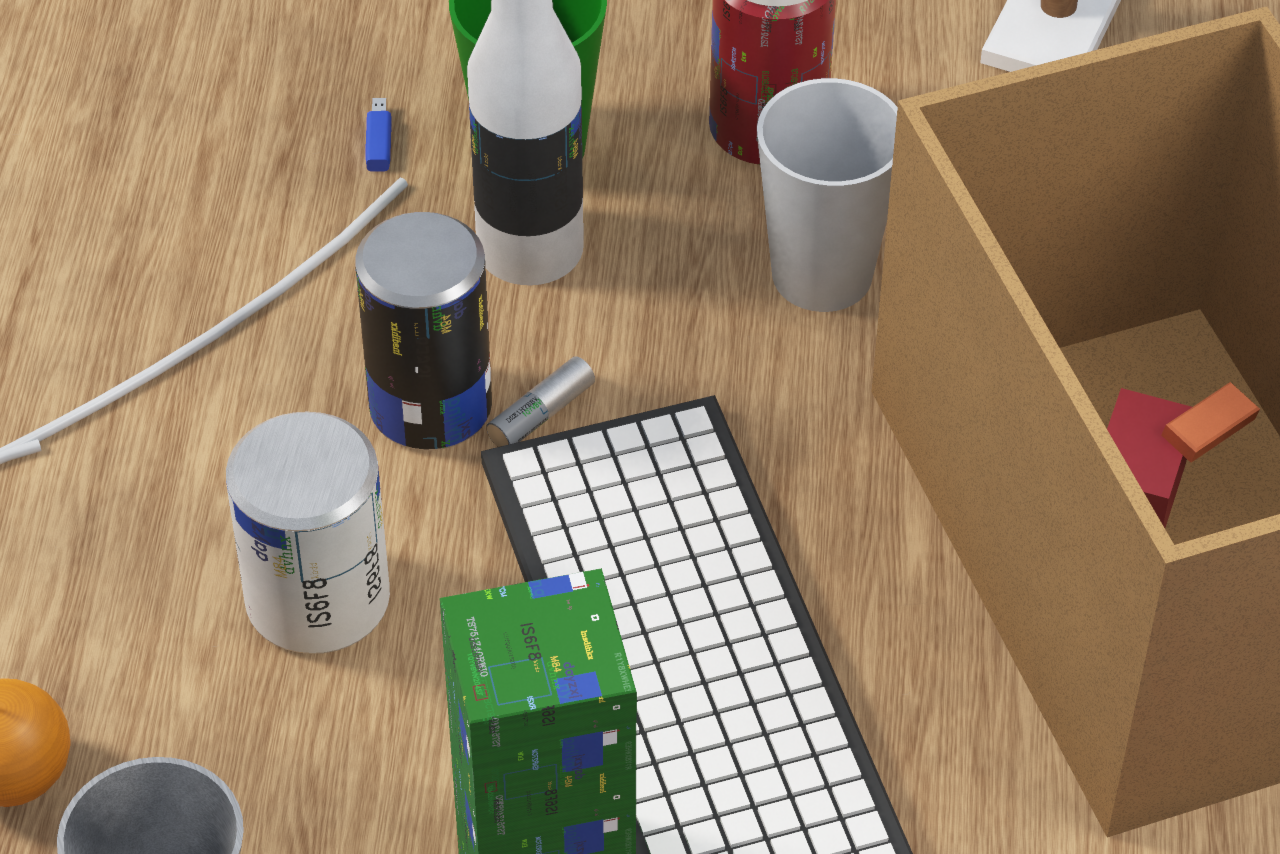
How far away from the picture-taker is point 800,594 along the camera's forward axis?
1636 mm

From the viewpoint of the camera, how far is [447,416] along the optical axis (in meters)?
1.687

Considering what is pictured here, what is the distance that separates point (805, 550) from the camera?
1669 millimetres

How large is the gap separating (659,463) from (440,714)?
18.4cm

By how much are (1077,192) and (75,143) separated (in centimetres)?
58.7

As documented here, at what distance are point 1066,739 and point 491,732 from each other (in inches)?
13.85

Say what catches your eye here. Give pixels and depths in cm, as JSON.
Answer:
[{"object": "cup", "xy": [820, 215], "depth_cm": 170.3}, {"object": "can", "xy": [309, 531], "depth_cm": 154.4}]

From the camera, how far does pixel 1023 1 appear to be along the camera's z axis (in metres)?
1.912

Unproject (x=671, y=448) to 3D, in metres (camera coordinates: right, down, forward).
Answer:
(0.017, 0.011, 1.691)

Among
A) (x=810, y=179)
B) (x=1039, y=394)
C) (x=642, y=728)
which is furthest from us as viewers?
(x=810, y=179)

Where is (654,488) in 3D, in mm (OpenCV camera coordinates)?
(8, 32, 1674)

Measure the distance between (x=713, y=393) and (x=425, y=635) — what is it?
0.719 feet

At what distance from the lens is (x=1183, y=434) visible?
64.72 inches

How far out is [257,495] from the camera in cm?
155.1

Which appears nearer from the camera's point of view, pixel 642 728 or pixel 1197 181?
pixel 642 728

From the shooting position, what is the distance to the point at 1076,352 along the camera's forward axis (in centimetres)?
175.3

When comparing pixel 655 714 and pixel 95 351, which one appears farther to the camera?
pixel 95 351

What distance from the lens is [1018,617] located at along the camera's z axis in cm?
160.0
